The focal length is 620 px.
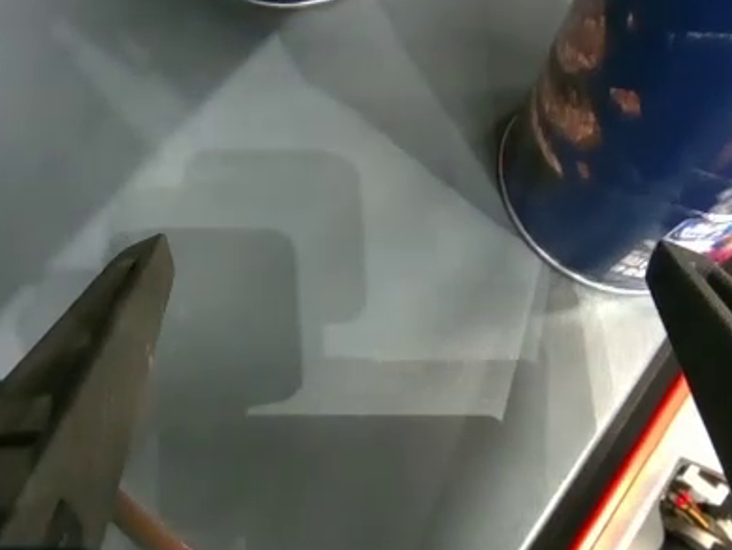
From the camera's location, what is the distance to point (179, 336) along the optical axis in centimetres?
15.8

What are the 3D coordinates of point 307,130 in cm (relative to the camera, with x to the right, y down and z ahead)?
(-1.7, -4.1, 17.7)

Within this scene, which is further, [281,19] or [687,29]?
[281,19]

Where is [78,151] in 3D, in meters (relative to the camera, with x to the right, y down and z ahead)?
(-0.081, -0.034, 0.175)

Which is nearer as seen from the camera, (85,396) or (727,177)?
(85,396)

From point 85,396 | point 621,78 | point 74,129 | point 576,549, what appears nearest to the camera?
point 85,396

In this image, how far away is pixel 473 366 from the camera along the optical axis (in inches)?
6.15

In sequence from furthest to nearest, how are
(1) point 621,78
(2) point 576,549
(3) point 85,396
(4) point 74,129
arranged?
(4) point 74,129, (2) point 576,549, (1) point 621,78, (3) point 85,396

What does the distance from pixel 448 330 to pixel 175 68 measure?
0.361ft

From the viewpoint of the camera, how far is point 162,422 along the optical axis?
0.497 feet

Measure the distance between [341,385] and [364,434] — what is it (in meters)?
0.013

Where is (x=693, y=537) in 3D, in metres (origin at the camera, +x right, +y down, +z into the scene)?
(0.450, 0.362, 0.840)

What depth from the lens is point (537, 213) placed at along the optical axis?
6.17 inches

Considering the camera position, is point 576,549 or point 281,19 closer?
point 576,549

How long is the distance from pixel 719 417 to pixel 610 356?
54 mm

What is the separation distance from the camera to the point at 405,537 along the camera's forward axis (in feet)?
0.470

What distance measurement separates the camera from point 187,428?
0.151 metres

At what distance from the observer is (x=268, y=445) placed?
0.492 ft

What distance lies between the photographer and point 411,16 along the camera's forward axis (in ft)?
0.622

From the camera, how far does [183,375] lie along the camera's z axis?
155 mm

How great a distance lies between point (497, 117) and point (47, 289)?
13.2 cm

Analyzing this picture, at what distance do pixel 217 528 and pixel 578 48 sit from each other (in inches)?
5.11
